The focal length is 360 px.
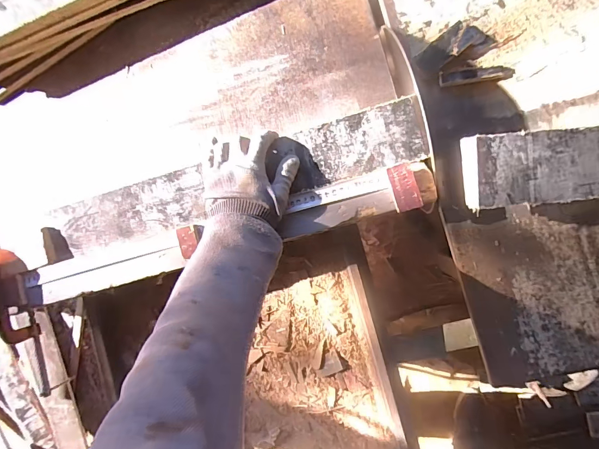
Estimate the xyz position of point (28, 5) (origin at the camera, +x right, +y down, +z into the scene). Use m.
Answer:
(-0.391, -0.315, 0.516)

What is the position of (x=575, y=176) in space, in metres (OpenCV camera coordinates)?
(0.318, -0.055, 0.414)

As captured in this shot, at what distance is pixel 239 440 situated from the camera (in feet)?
0.932

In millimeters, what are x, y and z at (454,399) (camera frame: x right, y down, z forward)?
(508, 577, 1180)

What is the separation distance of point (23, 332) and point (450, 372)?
3.790 feet

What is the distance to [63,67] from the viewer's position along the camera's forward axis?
60.7 centimetres

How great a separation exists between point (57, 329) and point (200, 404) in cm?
133.1

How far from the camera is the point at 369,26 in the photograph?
0.528m

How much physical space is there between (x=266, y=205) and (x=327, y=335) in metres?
0.263

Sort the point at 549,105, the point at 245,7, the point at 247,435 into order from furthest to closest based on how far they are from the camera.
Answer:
the point at 247,435, the point at 245,7, the point at 549,105

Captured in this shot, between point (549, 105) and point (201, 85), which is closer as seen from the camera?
point (549, 105)

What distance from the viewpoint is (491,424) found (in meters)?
1.138

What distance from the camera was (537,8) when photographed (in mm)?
500

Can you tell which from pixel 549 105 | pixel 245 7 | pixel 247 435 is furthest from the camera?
pixel 247 435

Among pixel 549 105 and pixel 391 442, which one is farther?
pixel 391 442

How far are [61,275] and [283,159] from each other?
15.59 inches

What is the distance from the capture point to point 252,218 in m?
0.446

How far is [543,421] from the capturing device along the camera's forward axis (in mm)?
1101

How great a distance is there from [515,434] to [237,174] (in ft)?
4.027

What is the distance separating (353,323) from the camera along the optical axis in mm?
581

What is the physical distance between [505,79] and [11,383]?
1741mm

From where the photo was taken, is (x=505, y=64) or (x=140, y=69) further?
(x=140, y=69)

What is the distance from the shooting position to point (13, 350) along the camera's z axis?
51.15 inches
